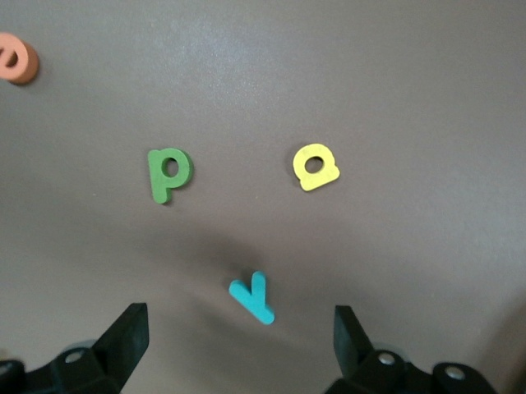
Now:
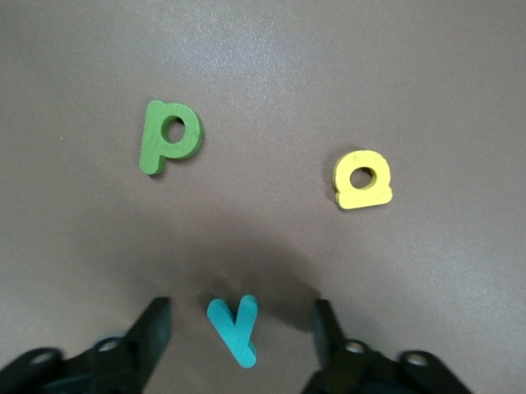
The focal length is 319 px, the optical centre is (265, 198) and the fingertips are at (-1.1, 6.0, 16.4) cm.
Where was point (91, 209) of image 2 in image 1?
[128, 239]
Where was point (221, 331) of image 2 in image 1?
[242, 301]
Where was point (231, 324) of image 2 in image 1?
[248, 295]
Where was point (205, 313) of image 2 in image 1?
[228, 292]
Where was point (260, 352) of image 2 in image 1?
[277, 310]
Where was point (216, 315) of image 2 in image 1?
[236, 291]
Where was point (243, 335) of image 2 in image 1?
[259, 301]
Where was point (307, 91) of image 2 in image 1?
[258, 112]
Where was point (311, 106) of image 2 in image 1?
[264, 122]
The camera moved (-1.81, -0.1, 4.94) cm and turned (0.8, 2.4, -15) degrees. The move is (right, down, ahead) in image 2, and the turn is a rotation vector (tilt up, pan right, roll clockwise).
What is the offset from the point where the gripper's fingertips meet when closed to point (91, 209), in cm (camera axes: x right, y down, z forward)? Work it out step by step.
In image 1: (128, 239)
Lens distortion: small
With the camera's turn undone = (128, 239) rotated by (-0.8, -2.4, 15) degrees = (105, 205)
Parallax in x = 105 - 91 = 14 px
Pixels from centre = 105 - 265 = -160 px
Depth = (focal length * move right - pixels from centre * move ahead) / parallax = (319 * (-1.81) - (-160) * 4.94) / 14 = (-577.39 - (-790.4)) / 14 = 213.01 / 14 = 15.2 cm
Right of the camera = (x - centre x) * depth / focal length = (91 - 265) * 15.2 / 319 = -8.3 cm
Down from the camera = (y - centre y) * depth / focal length = (209 - 198) * 15.2 / 319 = 0.5 cm
Offset = (right, down, depth) - fingertips = (-8.3, 0.5, 15.2) - (-1.1, 6.0, 16.4) = (-7.2, -5.5, -1.2) cm
If I closed now, would that point be between the fingertips? no
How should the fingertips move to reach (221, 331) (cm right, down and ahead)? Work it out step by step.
In image 1: (242, 301)
Lens distortion: small
With the camera's turn undone = (242, 301) rotated by (-0.8, -2.4, 15) degrees = (202, 295)
Parallax in y = 295 - 331 = -36 px
Pixels from centre = 295 - 198 = 97 px
Depth = (focal length * move down - pixels from centre * move ahead) / parallax = (319 * (-0.1) - 97 * 4.94) / (-36) = (-31.9 - 479.18) / (-36) = -511.08 / (-36) = 14.2 cm
Right of the camera = (x - centre x) * depth / focal length = (221 - 265) * 14.2 / 319 = -2.0 cm
Down from the camera = (y - centre y) * depth / focal length = (331 - 198) * 14.2 / 319 = 5.9 cm
Offset = (right, down, depth) - fingertips = (-2.0, 5.9, 14.2) - (-1.1, 6.0, 16.4) = (-0.9, -0.1, -2.2) cm
If I closed now, would that point be between the fingertips? yes
